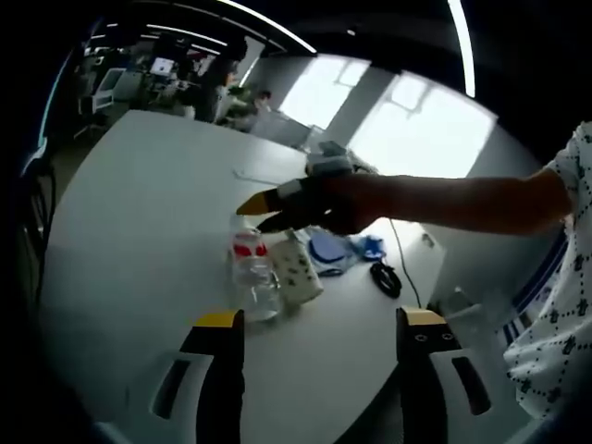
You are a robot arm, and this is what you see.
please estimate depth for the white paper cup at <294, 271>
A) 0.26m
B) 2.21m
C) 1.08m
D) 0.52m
A)
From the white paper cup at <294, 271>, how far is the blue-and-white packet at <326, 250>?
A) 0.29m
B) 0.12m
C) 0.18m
C)
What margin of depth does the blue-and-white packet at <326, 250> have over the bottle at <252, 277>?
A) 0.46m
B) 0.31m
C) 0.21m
C)
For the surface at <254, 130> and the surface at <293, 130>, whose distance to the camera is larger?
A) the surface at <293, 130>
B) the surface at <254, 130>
A)
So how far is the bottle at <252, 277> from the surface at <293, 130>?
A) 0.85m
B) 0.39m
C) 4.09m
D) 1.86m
D)
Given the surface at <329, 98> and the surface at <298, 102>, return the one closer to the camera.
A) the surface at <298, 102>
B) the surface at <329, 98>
B)
